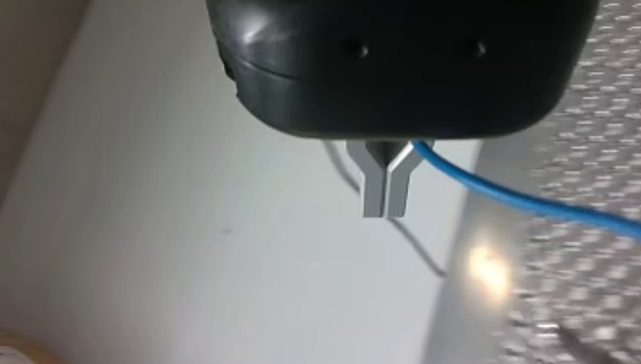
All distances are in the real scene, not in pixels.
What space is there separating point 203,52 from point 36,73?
80.7 centimetres

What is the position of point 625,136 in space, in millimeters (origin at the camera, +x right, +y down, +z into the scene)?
(211, -31, 365)

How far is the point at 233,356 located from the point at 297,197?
424mm

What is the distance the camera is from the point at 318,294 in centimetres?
126.6

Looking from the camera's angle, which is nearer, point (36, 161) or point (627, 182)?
point (627, 182)

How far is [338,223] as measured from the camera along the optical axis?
1.305 m

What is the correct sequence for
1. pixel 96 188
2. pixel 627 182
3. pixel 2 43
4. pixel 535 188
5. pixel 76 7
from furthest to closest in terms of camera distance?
pixel 76 7 → pixel 2 43 → pixel 96 188 → pixel 535 188 → pixel 627 182

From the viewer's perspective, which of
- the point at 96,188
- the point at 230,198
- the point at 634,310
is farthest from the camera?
the point at 96,188

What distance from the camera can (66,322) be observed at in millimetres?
1696

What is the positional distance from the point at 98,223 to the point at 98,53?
748 millimetres

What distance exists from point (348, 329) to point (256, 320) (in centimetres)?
25.9

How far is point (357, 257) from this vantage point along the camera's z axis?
1.247 meters

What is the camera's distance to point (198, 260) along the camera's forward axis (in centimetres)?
149.9

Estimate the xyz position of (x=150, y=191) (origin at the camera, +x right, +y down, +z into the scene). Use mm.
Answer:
(-529, 31, 1703)

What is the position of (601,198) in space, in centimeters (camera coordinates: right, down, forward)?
(19.1, 1.1, 36.0)

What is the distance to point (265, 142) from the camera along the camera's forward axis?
152.1cm

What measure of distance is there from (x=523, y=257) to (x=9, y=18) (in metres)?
2.221

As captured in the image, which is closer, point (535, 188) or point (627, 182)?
point (627, 182)

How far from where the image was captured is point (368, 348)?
3.800 feet

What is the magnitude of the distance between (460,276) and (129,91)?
1.787 metres

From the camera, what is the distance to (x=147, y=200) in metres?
1.698

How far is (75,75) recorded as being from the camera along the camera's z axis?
7.167 feet

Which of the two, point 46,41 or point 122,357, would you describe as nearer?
point 122,357
